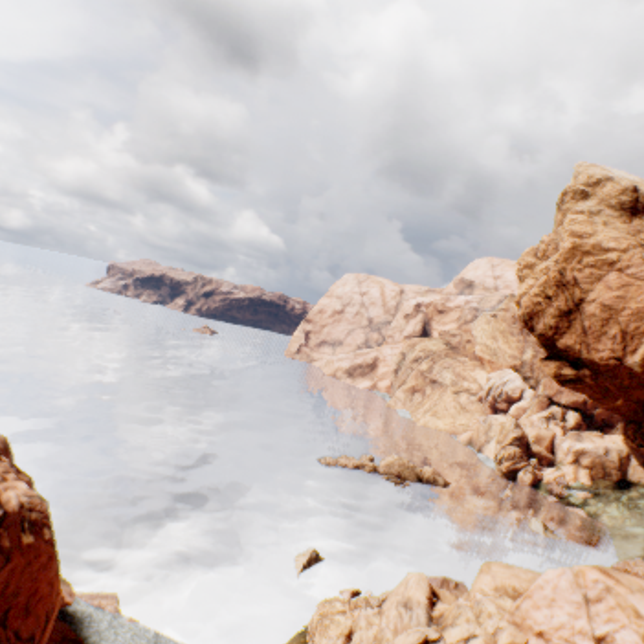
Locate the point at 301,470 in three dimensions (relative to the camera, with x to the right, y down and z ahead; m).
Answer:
(-2.43, 17.65, 70.81)

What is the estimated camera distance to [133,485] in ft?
183

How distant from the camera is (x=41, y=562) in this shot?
43.0ft

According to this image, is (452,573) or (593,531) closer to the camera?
(452,573)

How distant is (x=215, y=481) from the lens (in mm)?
61340

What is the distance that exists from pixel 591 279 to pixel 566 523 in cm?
3349

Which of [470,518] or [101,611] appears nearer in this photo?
[101,611]

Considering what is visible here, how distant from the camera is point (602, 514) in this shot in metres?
78.3

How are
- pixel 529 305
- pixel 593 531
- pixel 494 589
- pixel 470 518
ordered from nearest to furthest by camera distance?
pixel 494 589, pixel 529 305, pixel 470 518, pixel 593 531

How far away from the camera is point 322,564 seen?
4877 cm

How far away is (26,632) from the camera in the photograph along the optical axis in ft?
42.5

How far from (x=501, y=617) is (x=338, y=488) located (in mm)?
35955

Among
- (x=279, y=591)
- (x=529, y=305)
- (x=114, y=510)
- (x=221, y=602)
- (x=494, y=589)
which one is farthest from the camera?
(x=529, y=305)

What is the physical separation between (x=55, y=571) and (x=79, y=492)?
42105 millimetres

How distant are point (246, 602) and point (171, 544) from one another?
8895mm

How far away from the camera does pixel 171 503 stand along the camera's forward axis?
5369 cm

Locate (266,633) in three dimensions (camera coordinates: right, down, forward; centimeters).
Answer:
(-350, 1972, 3802)

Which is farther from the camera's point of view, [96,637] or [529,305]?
[529,305]

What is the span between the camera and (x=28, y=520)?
1374 centimetres

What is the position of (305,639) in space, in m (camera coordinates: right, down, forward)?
(-1.06, 20.02, 37.95)

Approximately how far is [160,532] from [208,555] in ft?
15.2

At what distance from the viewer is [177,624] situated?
1451 inches

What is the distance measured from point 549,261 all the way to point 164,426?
50674mm
